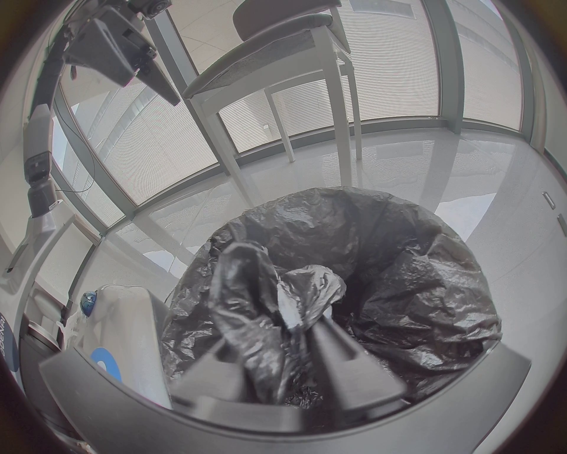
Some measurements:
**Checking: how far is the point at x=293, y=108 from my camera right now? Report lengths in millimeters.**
Approximately 743 millimeters.

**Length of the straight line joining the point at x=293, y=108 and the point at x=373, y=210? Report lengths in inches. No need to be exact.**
Approximately 36 inches.

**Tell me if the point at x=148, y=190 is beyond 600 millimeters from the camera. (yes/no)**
Yes.

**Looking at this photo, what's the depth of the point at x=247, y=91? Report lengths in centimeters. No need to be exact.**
Approximately 24 centimeters.

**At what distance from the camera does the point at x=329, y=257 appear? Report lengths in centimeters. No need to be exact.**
Approximately 13 centimeters.

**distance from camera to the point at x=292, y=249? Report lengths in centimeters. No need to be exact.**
Approximately 14 centimeters.

